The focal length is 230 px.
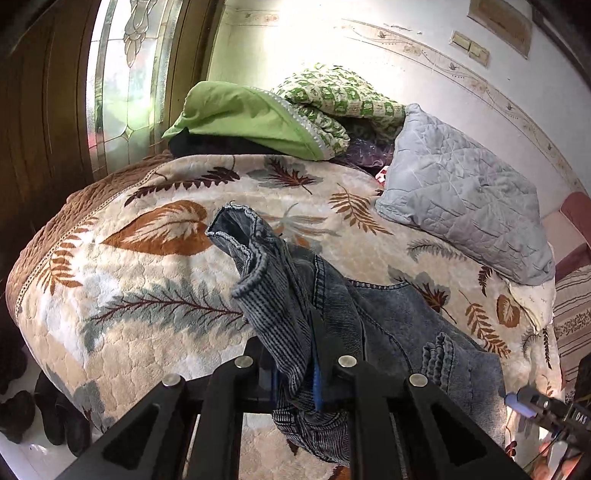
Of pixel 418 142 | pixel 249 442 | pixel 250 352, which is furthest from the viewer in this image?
pixel 418 142

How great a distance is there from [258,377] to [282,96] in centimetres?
58.6

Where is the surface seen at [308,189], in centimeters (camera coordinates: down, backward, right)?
(-11.0, -50.8, 2.8)

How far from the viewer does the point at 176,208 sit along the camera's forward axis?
12.19 inches

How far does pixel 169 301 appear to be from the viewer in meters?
0.218

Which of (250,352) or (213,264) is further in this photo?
(213,264)

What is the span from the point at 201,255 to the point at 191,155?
0.885 feet

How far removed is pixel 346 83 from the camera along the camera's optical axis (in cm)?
59.4

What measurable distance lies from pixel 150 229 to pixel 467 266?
67.3cm

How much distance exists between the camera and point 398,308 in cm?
28.0

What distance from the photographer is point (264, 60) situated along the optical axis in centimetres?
79.3

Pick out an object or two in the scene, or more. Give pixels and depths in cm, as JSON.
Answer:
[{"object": "grey pillow", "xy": [463, 193], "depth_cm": 47.1}, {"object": "leaf-print blanket", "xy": [140, 285], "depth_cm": 22.1}, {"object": "blue-grey pants", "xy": [387, 330], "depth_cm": 25.2}]

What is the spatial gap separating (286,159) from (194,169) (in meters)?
0.219

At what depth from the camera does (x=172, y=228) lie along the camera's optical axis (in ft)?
0.941

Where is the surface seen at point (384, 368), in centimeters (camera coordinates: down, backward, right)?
(12.9, -19.9, 9.1)

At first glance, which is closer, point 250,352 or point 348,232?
point 250,352

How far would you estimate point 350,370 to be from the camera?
0.229 feet

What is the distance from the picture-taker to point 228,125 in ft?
1.579
